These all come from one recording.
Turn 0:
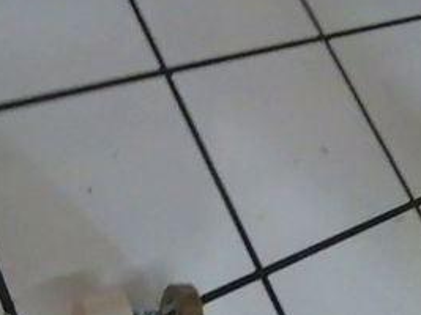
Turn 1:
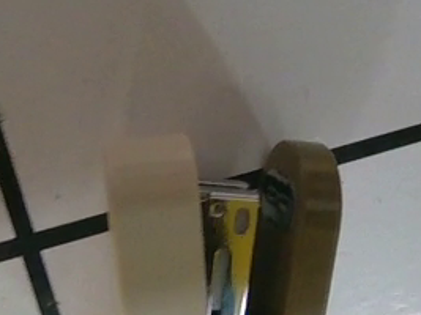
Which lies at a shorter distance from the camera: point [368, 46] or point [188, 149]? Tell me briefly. Closer: point [188, 149]
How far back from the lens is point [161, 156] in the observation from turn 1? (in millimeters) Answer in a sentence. The camera is 109 millimetres from point [161, 156] in the observation from turn 1.
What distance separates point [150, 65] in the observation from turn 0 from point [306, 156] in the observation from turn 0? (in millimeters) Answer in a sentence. It's about 85 millimetres.
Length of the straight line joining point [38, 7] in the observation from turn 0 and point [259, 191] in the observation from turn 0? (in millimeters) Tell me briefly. Roughly 127 millimetres.
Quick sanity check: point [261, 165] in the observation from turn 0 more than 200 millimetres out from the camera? yes
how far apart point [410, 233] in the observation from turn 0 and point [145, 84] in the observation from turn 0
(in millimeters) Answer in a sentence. I get 147 millimetres.
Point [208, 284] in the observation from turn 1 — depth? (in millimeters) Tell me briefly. 112 millimetres or so.
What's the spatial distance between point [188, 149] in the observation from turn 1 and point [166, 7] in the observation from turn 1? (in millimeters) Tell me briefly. roughly 31 millimetres
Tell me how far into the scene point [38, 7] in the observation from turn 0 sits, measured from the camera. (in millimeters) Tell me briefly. Depth: 273 millimetres.
